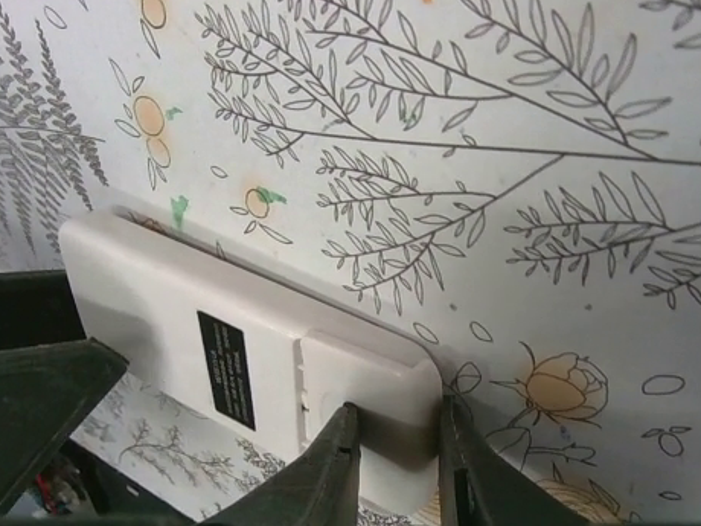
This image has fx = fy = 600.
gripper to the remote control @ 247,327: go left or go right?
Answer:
left
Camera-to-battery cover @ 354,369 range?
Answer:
approx. 5.6 inches
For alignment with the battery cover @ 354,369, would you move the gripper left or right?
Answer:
left
